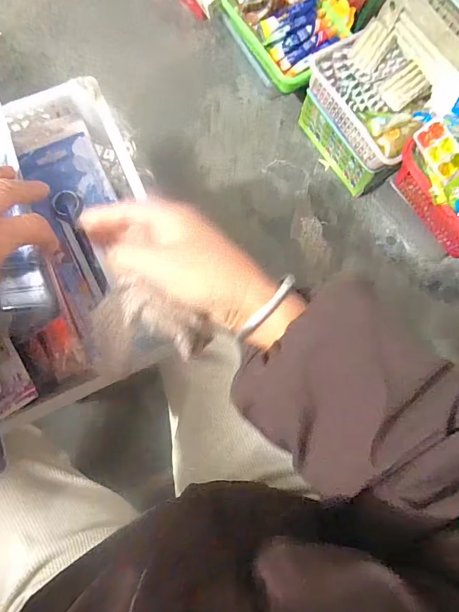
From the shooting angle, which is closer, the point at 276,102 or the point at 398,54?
the point at 398,54

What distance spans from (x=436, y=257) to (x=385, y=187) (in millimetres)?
196

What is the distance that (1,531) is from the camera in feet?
1.336

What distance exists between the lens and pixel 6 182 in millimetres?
265

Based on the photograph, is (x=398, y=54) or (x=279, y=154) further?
(x=279, y=154)

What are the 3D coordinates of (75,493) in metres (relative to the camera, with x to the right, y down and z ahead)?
(-0.187, 0.227, 0.467)

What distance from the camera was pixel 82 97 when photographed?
376 mm

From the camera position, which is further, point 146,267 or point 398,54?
point 398,54

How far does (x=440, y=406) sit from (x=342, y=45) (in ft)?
2.605

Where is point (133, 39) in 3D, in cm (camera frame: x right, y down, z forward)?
(-23.6, -65.4, 94.7)

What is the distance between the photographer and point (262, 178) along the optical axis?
3.006 feet

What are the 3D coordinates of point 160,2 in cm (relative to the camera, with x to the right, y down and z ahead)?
(-17.0, -74.9, 95.2)

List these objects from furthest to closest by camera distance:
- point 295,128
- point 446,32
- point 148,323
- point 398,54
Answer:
point 295,128
point 398,54
point 446,32
point 148,323

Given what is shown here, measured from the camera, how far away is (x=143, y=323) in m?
0.254

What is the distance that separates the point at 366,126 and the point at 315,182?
0.175 m

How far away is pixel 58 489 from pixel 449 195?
0.765 metres

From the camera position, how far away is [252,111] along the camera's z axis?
3.080 feet

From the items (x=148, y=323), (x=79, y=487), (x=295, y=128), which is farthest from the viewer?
(x=295, y=128)

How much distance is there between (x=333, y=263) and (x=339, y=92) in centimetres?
35.5

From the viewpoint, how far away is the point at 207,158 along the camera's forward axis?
937 millimetres

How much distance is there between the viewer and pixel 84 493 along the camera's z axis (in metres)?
0.473

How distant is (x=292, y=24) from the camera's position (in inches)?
32.50

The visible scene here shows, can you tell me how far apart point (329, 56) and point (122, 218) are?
718mm
